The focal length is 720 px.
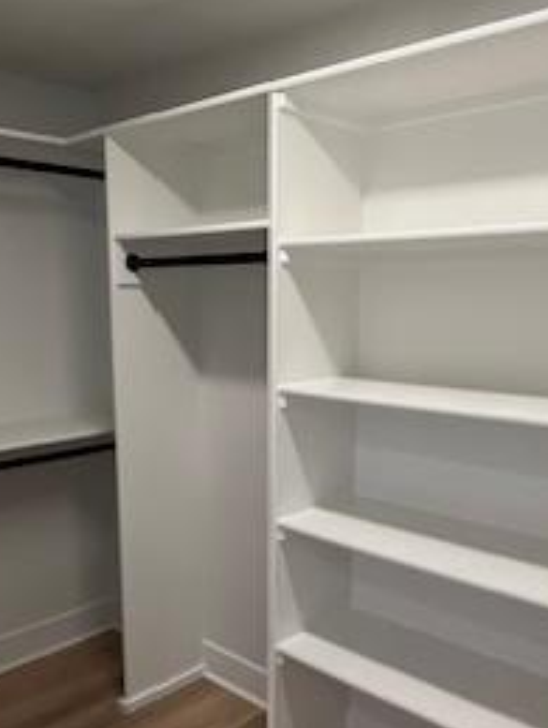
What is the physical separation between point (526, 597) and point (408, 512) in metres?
0.61

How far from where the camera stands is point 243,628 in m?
2.85

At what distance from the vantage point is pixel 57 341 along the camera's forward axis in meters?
3.23

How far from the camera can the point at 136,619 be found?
9.03 ft

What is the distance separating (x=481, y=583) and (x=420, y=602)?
0.56 m

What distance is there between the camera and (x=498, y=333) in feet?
6.67

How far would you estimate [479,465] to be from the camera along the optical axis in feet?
6.87

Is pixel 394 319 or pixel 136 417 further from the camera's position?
pixel 136 417

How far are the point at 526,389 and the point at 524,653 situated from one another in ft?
2.50

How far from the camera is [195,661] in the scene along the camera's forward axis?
3008 millimetres

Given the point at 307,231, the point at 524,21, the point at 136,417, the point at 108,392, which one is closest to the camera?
the point at 524,21

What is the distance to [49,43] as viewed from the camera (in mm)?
2646

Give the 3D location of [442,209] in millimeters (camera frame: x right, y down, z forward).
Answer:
(486, -427, 2136)

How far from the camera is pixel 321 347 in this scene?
223 centimetres

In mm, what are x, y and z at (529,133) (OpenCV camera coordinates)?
(670, -586, 1961)

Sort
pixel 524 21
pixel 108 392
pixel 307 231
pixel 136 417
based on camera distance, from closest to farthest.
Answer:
pixel 524 21 → pixel 307 231 → pixel 136 417 → pixel 108 392

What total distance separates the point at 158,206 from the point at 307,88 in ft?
2.92

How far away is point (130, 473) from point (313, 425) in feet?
2.70

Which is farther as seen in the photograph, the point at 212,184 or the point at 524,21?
the point at 212,184

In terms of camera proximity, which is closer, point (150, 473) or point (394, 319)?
point (394, 319)

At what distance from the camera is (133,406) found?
8.79 ft

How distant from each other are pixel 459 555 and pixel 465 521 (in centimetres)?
25

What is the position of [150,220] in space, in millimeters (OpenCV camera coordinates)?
(-446, -494, 2659)
